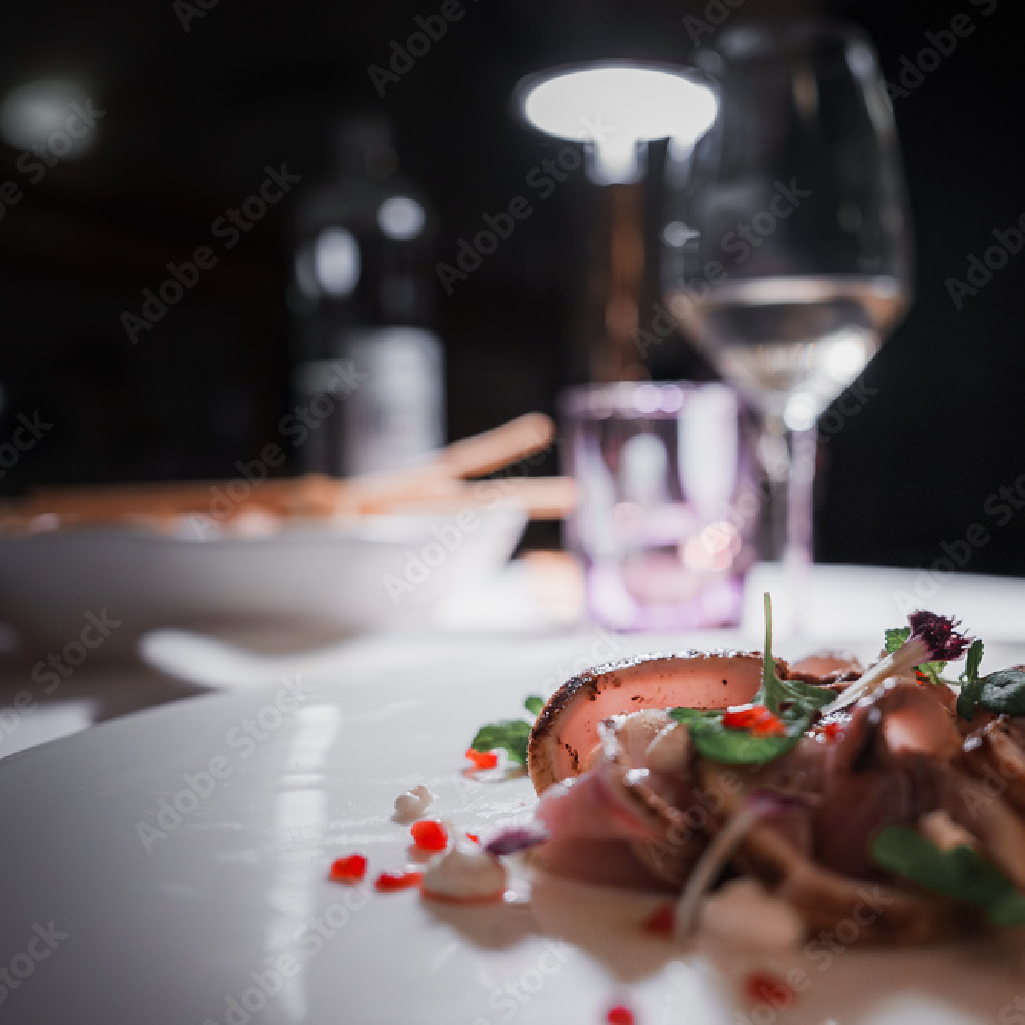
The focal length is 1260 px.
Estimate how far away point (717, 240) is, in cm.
46.6
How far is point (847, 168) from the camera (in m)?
0.46
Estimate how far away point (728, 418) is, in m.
0.47
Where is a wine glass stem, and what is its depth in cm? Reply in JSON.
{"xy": [798, 525], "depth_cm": 42.9}
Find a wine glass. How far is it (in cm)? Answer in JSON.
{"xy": [790, 246], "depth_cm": 45.7}
